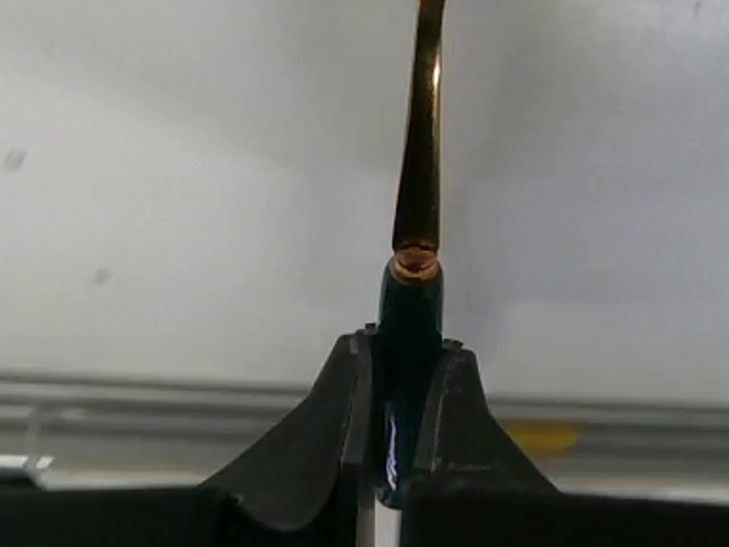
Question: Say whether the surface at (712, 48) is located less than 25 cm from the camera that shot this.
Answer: Yes.

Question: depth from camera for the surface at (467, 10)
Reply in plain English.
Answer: Estimated at 14.0 cm.

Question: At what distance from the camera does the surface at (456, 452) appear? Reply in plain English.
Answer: 9.0 cm.

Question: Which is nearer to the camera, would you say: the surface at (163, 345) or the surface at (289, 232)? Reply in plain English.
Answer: The surface at (289, 232), by the look of it.

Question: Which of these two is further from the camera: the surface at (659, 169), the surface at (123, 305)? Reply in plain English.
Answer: The more distant is the surface at (123, 305).

